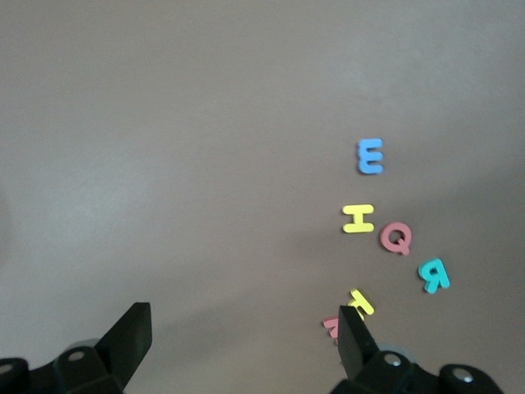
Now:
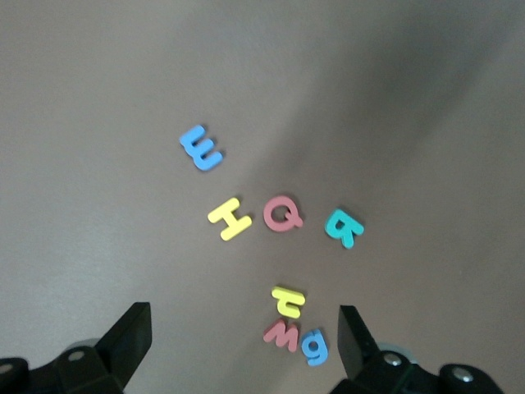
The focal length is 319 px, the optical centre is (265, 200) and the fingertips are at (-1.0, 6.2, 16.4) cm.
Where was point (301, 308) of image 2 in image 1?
[366, 316]
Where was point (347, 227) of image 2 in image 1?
[437, 276]
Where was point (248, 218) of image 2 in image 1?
[371, 225]
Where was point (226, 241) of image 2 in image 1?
[344, 233]
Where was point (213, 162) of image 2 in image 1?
[373, 171]
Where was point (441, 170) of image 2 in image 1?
out of view
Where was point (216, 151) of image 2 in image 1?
[380, 164]
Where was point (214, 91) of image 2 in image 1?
[405, 122]
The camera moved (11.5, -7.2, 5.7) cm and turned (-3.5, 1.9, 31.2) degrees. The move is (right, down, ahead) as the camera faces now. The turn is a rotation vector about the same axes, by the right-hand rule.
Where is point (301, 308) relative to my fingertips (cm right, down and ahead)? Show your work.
In image 1: (366, 316)
Lens distortion: small
Corrected for the turn = (366, 316) rotated by (3.5, -1.9, -31.2) degrees = (393, 230)
Parallax in x = 393 − 301 = 92 px
Pixels from centre = 393 − 265 = 128 px
Depth = (focal length × move right − pixels from centre × move ahead) / parallax = (319 × 11.5 − 128 × 5.7) / 92 = (3668.5 − 729.6) / 92 = 2938.9 / 92 = 31.9 cm
Right of the camera = (x − centre x) × depth / focal length = (301 − 265) × 31.9 / 319 = 3.6 cm
Down from the camera = (y − centre y) × depth / focal length = (308 − 200) × 31.9 / 319 = 10.8 cm
Offset = (right, down, depth) − fingertips = (3.6, 10.8, 31.9) − (-1.0, 6.2, 16.4) = (4.6, 4.6, 15.5) cm
Between the fingers? no
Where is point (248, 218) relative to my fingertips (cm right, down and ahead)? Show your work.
In image 1: (371, 225)
Lens distortion: small
Corrected for the turn = (371, 225) rotated by (3.5, -1.9, -31.2) degrees = (353, 151)
Parallax in x = 353 − 248 = 105 px
Pixels from centre = 353 − 265 = 88 px
Depth = (focal length × move right − pixels from centre × move ahead) / parallax = (319 × 11.5 − 88 × 5.7) / 105 = (3668.5 − 501.6) / 105 = 3166.9 / 105 = 30.2 cm
Right of the camera = (x − centre x) × depth / focal length = (248 − 265) × 30.2 / 319 = -1.6 cm
Down from the camera = (y − centre y) × depth / focal length = (218 − 200) × 30.2 / 319 = 1.7 cm
Offset = (right, down, depth) − fingertips = (-1.6, 1.7, 30.2) − (-1.0, 6.2, 16.4) = (-0.6, -4.5, 13.8) cm
Between the fingers? no
